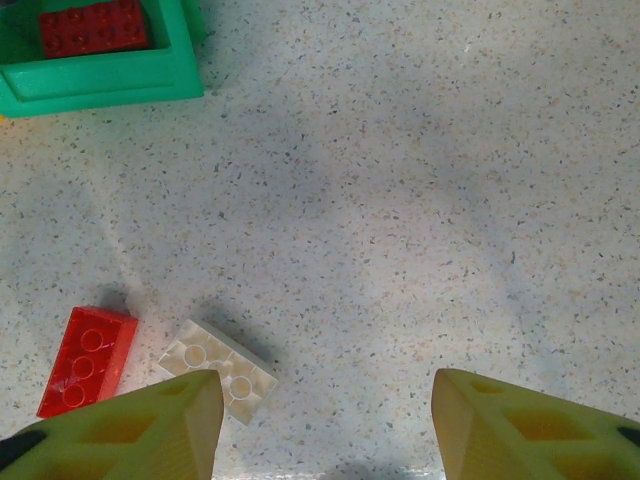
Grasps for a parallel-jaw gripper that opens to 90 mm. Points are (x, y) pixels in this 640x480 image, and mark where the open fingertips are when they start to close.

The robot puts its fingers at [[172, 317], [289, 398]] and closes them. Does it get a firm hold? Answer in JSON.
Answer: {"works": true}

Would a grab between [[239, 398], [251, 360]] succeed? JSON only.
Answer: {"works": false, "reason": "too_narrow"}

